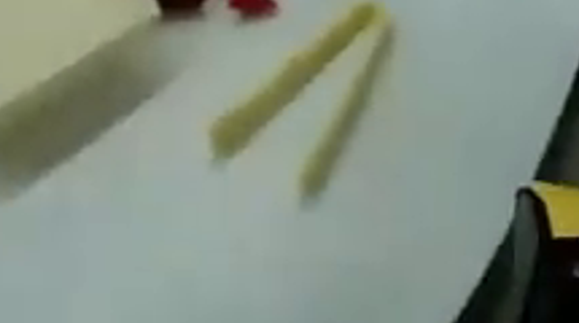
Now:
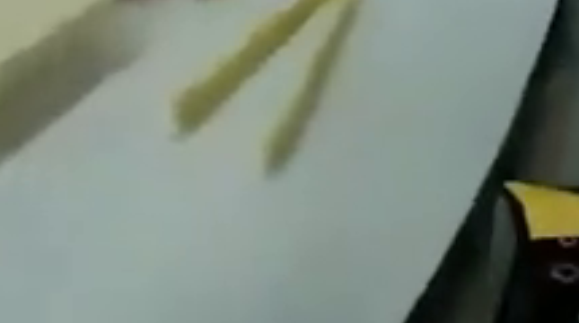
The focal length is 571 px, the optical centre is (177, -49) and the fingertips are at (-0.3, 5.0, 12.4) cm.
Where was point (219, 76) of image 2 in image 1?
[256, 103]
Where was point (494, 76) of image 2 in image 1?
[525, 109]
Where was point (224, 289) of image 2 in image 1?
[258, 316]
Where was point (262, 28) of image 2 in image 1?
[299, 55]
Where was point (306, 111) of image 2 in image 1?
[341, 140]
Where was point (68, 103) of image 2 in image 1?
[107, 124]
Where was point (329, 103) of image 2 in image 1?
[365, 132]
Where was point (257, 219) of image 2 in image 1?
[291, 247]
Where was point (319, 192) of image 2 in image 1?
[353, 220]
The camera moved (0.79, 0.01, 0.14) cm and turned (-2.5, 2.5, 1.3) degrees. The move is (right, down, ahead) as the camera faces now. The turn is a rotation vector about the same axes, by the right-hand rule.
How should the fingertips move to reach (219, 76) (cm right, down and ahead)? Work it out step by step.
In image 1: (256, 103)
Lens distortion: too large to triangulate
Depth by eye ≈ 26.4 cm
Right of the camera = (x - centre x) * depth / focal length = (219 - 177) * 26.4 / 571 = 1.9 cm
Down from the camera = (y - centre y) * depth / focal length = (76 - (-49)) * 26.4 / 571 = 5.8 cm
Offset = (right, down, depth) - fingertips = (1.9, 5.8, 26.4) - (-0.3, 5.0, 12.4) = (2.2, 0.8, 14.0) cm
Between the fingers? no
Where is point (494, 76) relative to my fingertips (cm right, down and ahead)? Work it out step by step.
In image 1: (525, 109)
Lens distortion: too large to triangulate
Depth by eye ≈ 25.8 cm
Right of the camera ≈ 16.4 cm
Down from the camera ≈ 6.5 cm
Offset = (right, down, depth) - fingertips = (16.4, 6.5, 25.8) - (-0.3, 5.0, 12.4) = (16.7, 1.5, 13.4) cm
Between the fingers? no
